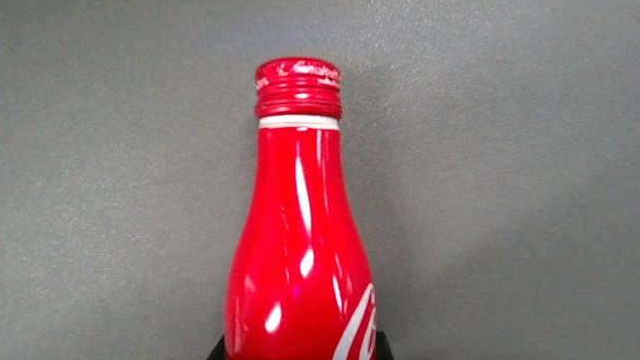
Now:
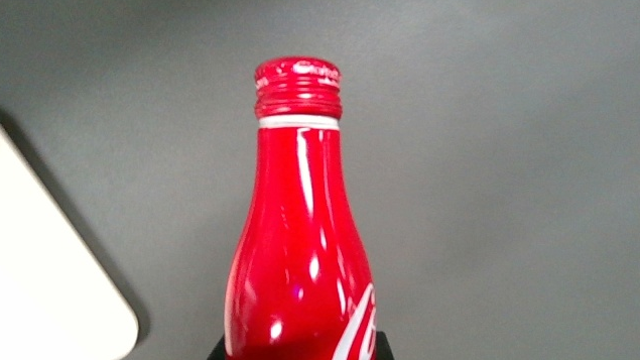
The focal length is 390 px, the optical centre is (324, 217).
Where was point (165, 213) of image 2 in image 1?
[55, 307]
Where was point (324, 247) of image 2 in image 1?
moved
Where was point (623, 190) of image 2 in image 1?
out of view
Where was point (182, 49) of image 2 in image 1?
out of view
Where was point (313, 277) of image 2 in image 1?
moved
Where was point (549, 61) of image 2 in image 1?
out of view
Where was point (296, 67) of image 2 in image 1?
moved
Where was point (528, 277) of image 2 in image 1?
out of view
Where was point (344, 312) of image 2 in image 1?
moved
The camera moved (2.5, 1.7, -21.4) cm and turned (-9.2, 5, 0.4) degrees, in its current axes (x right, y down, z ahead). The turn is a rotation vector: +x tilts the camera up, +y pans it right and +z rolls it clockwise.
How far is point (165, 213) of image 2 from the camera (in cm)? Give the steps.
In image 1: (55, 307)
Lens distortion: small
With the camera's turn undone = (55, 307) rotated by (9.2, -5, -0.4) degrees = (10, 249)
Parallax in x = 10 - 165 = -155 px
Pixels from centre = 10 - 324 = -314 px
Depth = (focal length * move right - pixels from centre * move ahead) / parallax = (390 * 2.5 - (-314) * (-21.4)) / (-155) = (975 - 6719.6) / (-155) = -5744.6 / (-155) = 37.1 cm
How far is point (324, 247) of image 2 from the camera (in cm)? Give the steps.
In image 1: it moved, so can't triangulate
Depth ≈ 11.5 cm
